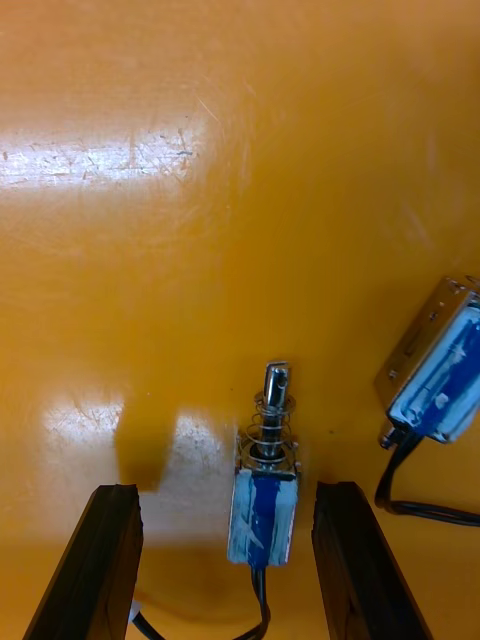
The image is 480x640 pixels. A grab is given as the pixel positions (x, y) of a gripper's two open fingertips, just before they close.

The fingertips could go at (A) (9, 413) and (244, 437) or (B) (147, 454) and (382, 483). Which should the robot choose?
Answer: B

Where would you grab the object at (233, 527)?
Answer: [[190, 465], [336, 482]]

